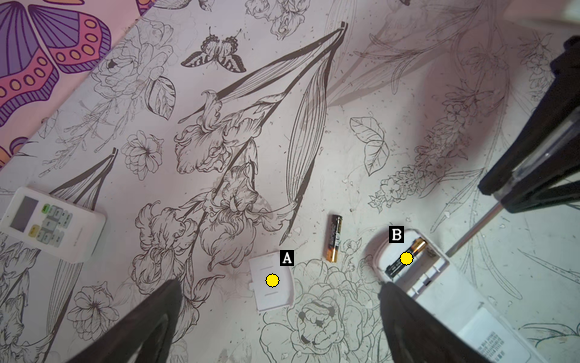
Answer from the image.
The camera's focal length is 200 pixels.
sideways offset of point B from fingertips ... right: 4.8 in
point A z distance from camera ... 8.2 in
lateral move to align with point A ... left: 0.2 in
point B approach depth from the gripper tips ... 3.0 in
